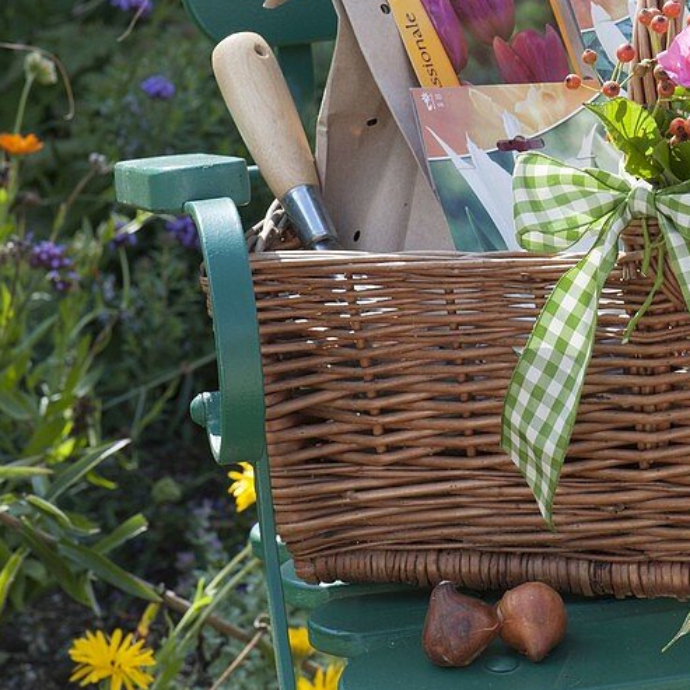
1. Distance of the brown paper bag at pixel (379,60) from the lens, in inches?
Roughly 52.9in.
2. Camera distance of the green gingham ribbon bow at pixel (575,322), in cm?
Roughly 114.3cm.
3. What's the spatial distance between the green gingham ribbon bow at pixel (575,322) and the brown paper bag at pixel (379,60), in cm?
Roughly 26.3cm.
